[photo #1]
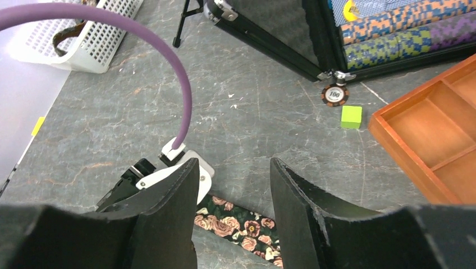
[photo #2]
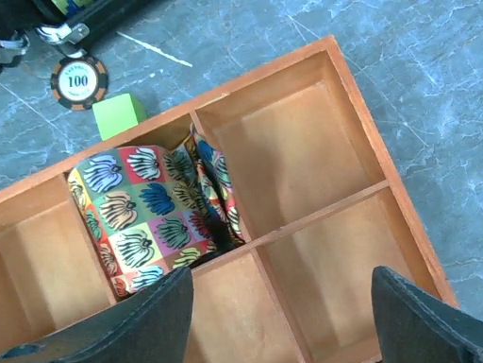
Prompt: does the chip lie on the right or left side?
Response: left

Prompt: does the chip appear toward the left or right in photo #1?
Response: right

